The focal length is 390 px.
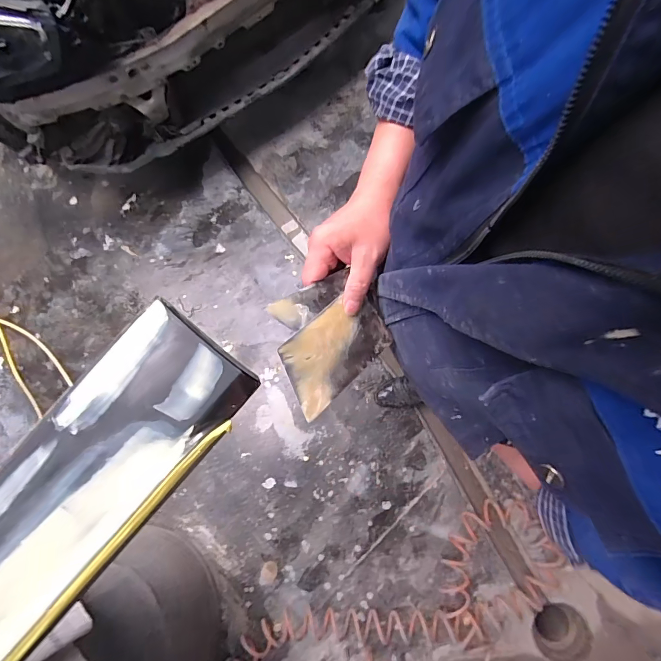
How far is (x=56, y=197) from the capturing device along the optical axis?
59.07 inches

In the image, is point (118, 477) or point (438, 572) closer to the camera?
point (118, 477)

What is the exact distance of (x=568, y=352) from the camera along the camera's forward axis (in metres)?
0.177

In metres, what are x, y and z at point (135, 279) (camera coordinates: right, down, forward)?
(-0.729, -0.191, 1.449)

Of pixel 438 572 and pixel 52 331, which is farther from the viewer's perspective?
pixel 52 331

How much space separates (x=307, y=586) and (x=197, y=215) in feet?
4.438

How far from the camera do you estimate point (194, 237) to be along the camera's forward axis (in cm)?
147.5

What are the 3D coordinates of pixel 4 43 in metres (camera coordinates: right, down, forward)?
(-0.754, -0.664, 0.899)

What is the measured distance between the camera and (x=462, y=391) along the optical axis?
29.3cm

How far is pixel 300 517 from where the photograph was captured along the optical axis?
1.263 m

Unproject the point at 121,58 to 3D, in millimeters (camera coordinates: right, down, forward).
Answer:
(-555, -722, 1031)

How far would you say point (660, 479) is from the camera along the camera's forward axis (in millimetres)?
166

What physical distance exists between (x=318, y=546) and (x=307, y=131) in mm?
1520

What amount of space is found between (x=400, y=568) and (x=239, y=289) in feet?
3.540

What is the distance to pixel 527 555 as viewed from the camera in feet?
3.799

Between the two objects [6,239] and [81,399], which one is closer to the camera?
[81,399]

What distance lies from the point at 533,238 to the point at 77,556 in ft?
1.577

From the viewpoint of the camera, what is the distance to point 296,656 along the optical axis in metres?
1.165

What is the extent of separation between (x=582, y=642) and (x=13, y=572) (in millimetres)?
1435

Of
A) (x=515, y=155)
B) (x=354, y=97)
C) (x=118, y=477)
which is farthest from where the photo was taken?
(x=354, y=97)

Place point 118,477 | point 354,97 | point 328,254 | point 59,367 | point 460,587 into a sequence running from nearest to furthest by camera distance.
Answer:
point 328,254
point 118,477
point 460,587
point 59,367
point 354,97

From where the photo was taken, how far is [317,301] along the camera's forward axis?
35.8 centimetres

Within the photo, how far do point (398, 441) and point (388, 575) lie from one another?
0.405m
